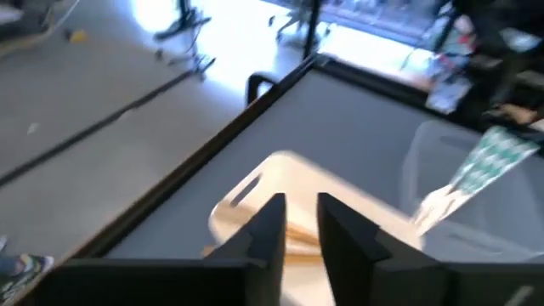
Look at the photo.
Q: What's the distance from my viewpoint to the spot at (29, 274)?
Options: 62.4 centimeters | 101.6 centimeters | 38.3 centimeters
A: 101.6 centimeters
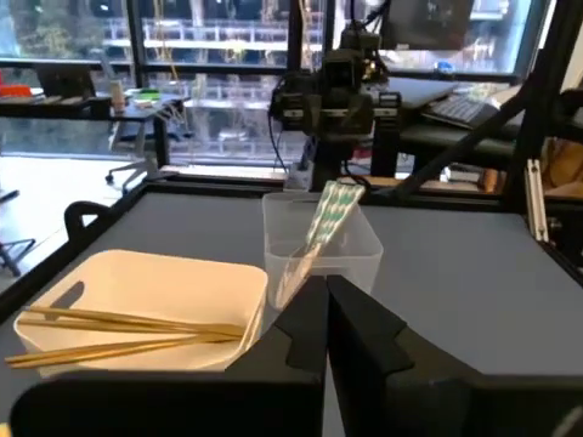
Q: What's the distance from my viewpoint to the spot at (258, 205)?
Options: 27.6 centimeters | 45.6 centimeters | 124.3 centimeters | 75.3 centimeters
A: 75.3 centimeters
